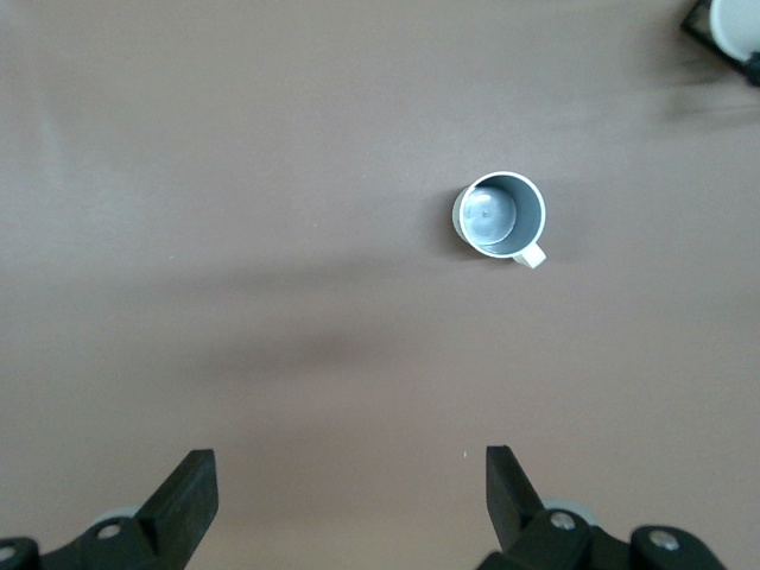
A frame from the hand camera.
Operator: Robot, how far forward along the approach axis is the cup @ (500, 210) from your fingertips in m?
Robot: 0.379 metres
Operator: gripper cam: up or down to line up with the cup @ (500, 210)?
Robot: up
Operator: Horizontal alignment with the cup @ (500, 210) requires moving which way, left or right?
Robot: right
